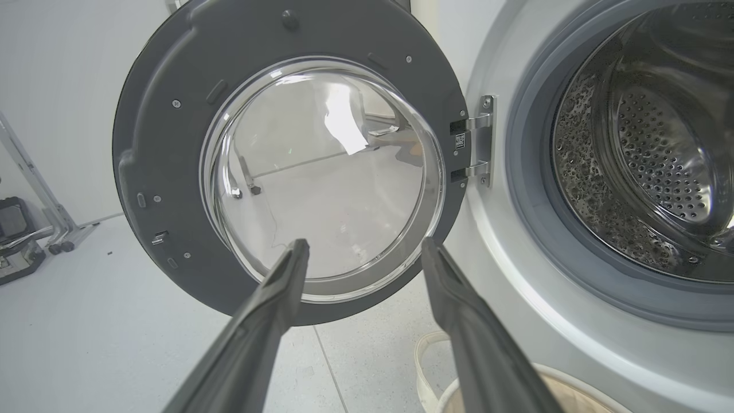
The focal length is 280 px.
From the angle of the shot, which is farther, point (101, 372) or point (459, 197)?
point (101, 372)

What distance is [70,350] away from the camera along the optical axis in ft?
2.765

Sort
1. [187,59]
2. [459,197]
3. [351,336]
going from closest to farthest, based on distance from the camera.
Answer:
1. [187,59]
2. [459,197]
3. [351,336]

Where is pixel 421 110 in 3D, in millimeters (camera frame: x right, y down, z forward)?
(76, -130, 382)

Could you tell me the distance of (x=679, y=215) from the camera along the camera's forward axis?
0.479m

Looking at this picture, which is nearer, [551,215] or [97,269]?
[551,215]

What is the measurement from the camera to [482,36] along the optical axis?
366 millimetres

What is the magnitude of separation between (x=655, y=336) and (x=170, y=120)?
22.51 inches

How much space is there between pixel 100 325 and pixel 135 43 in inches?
49.82

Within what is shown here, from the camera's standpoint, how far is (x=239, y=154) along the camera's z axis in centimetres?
32.8

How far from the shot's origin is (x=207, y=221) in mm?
332

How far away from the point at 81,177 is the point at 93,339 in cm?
98.1

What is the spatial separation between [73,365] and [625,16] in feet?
4.550

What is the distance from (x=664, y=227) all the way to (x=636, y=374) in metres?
0.335

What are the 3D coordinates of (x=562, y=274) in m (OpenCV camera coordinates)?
(0.271, 0.094, 0.383)

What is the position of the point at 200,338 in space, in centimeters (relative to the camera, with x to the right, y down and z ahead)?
(-47.5, 38.0, 80.3)

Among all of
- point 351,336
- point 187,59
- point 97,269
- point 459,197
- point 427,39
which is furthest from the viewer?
point 97,269

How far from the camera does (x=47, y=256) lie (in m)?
1.427

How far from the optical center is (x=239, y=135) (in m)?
0.323

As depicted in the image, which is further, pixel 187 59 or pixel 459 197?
pixel 459 197

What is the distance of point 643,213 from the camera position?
0.513 m

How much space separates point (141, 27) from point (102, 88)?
14.13 inches

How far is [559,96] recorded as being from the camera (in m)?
0.356
